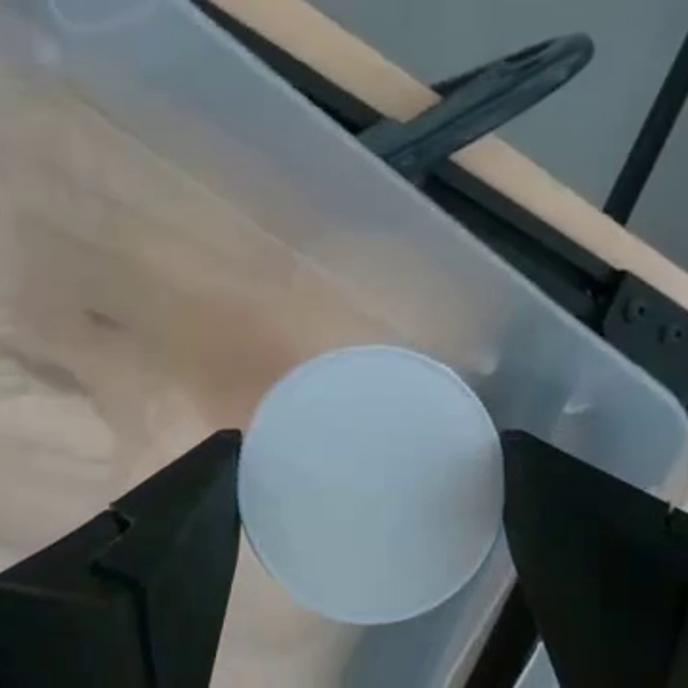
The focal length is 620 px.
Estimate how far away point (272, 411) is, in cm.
10.0
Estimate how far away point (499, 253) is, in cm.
19.9
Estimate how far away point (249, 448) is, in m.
0.10
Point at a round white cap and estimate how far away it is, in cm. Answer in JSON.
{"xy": [369, 507], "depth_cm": 9.9}
